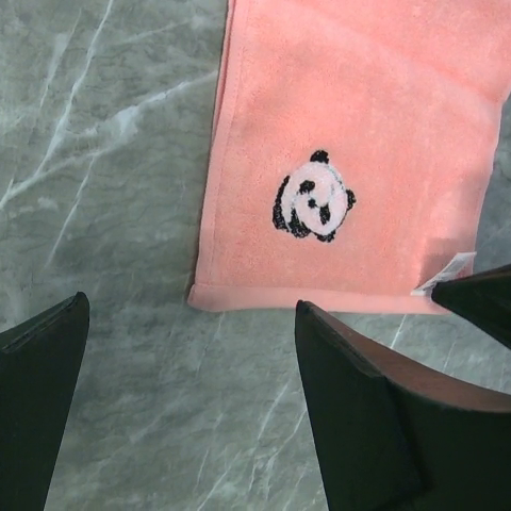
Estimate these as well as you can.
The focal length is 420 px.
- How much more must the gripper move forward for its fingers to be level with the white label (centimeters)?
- About 13.3 centimeters.
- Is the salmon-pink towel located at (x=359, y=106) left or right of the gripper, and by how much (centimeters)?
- Right: 10.1 centimeters.
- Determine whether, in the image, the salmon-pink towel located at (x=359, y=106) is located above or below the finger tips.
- Above.
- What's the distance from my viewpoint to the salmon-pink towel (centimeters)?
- About 26.4 centimeters.
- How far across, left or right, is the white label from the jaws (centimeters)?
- Right: 20.9 centimeters.
